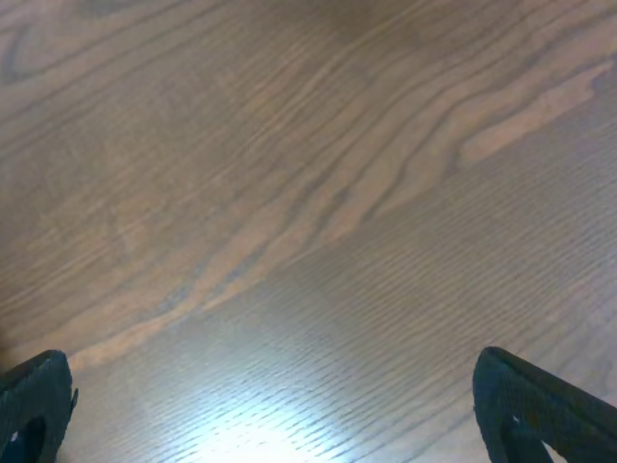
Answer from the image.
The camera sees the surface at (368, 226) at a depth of 31 cm.
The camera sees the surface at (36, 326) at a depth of 32 cm.
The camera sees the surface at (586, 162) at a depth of 31 cm.
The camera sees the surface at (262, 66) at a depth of 32 cm.
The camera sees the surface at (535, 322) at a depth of 31 cm.
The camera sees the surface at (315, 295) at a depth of 31 cm.
